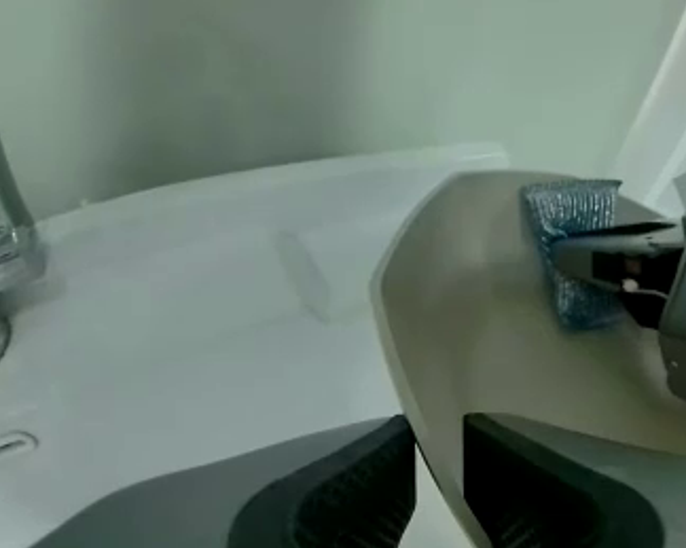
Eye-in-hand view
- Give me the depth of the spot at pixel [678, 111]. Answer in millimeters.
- About 531 mm
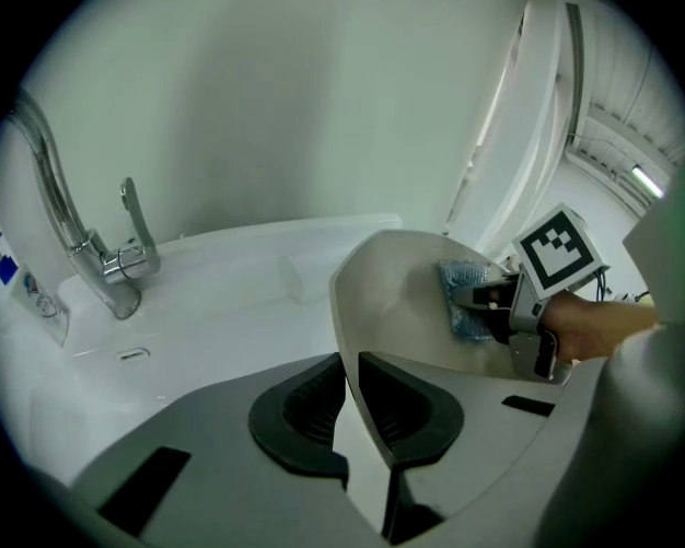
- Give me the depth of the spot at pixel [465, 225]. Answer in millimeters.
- About 747 mm
